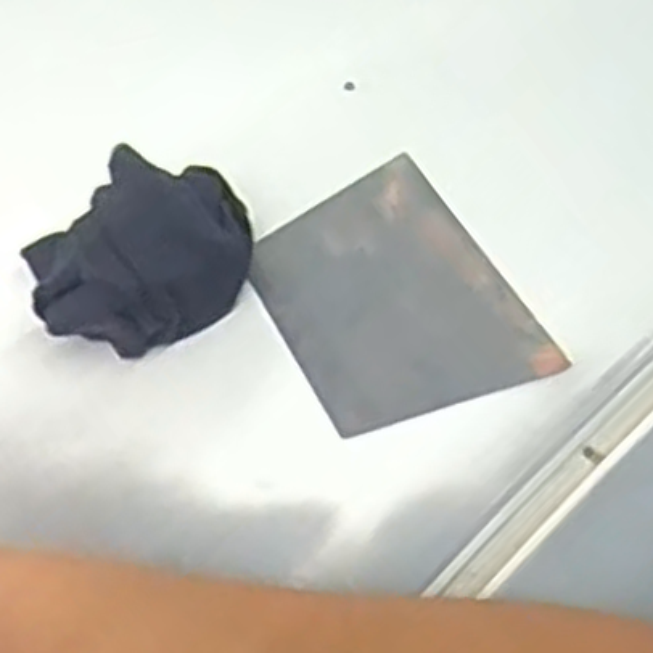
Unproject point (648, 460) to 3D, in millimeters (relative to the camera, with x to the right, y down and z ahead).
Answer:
(123, 52, 416)

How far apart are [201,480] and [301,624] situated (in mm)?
128

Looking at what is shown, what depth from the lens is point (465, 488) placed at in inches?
16.69

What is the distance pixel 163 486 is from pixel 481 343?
0.468 feet

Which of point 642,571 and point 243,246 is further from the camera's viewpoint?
point 243,246

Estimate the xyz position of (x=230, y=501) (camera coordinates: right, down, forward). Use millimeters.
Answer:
(-37, 69, 443)

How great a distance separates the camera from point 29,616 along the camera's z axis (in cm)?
32.5

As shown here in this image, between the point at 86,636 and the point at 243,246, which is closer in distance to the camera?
the point at 86,636

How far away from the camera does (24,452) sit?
1.543 ft

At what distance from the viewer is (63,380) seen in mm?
494

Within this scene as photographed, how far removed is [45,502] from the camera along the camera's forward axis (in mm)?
451

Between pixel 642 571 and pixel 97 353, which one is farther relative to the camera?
pixel 97 353

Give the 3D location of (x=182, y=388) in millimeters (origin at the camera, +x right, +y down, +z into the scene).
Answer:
(-60, 26, 476)

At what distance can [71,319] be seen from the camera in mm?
461

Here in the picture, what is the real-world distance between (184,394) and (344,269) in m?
0.09

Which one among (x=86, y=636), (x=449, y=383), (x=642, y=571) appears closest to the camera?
(x=86, y=636)

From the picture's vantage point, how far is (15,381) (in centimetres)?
50.1

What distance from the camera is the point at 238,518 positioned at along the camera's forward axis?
438mm

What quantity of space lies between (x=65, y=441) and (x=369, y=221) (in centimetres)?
16.5

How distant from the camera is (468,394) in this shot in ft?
1.50

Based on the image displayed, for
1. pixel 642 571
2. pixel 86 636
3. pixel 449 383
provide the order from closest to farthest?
pixel 86 636, pixel 642 571, pixel 449 383

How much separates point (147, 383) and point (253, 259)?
2.95 inches

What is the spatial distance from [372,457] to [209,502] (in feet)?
0.22
